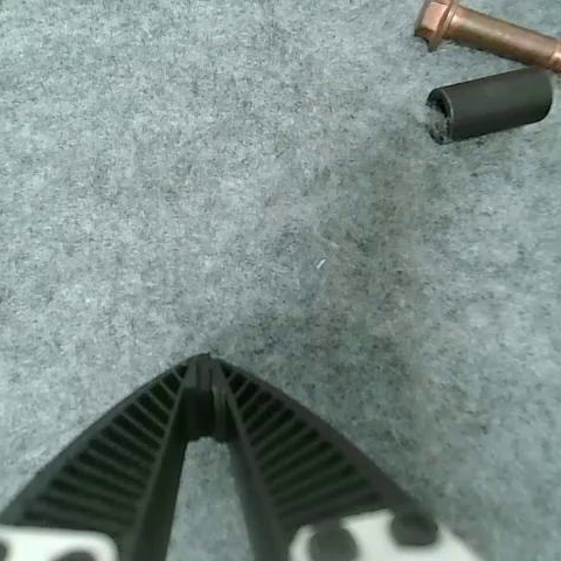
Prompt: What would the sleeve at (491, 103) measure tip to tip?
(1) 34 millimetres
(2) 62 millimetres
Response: 1

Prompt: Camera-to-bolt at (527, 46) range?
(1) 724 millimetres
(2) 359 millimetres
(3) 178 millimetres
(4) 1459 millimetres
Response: 3

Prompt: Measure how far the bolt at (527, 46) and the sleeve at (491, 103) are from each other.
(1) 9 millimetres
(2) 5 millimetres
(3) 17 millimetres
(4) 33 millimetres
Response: 4

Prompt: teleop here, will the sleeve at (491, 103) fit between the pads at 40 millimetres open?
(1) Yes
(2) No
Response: 1

